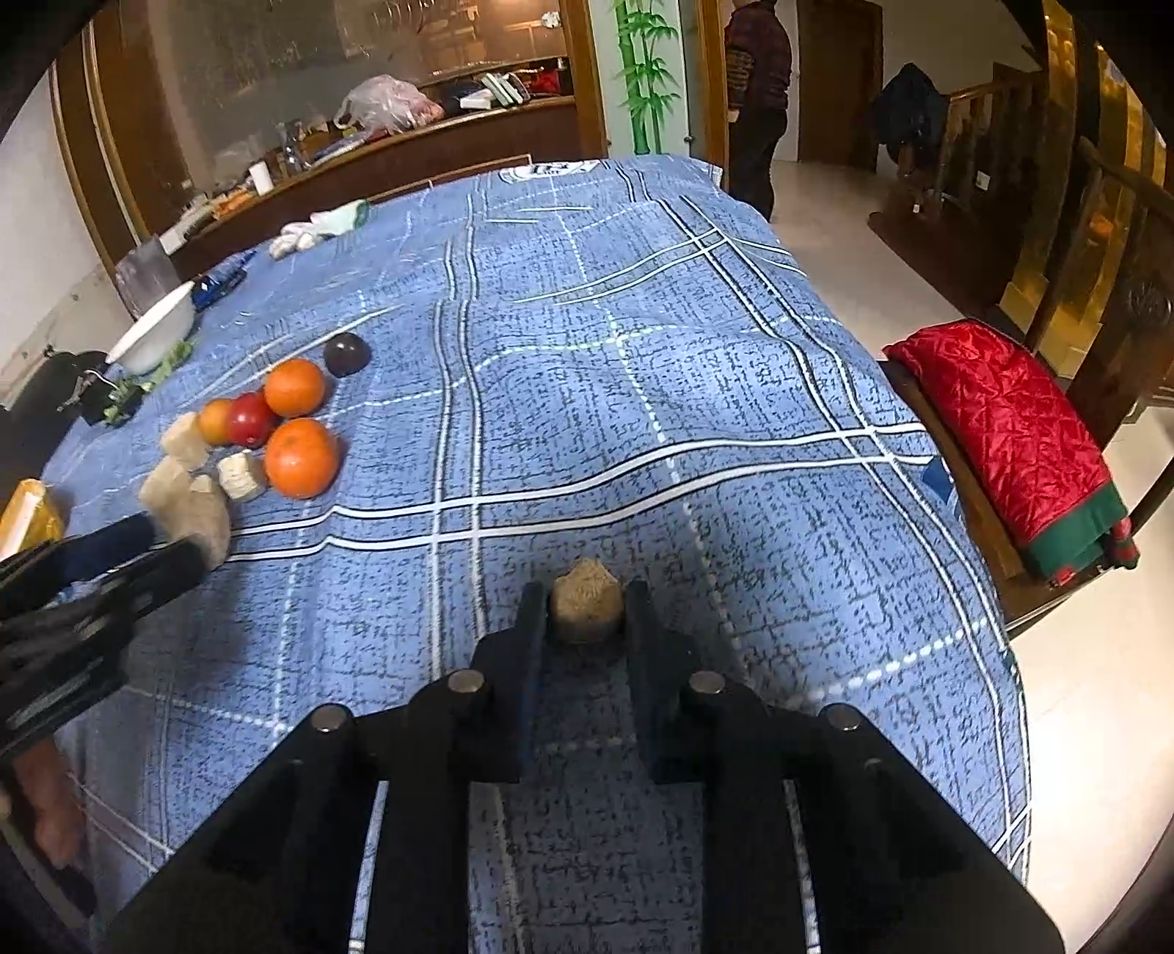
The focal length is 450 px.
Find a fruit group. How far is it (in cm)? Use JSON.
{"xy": [301, 456], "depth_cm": 16.2}
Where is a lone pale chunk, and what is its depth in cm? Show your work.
Location: (585, 599)
Edges: (587, 558), (587, 643)
Size in the image = 643 - 558 = 85 px
Actual size ≈ 2.2 cm
Depth = focal length * actual size / size in the image = 450 * 2.2 / 85 = 11.6 cm
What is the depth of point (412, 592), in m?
0.141
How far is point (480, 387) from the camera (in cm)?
19.6
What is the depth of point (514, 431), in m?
0.180
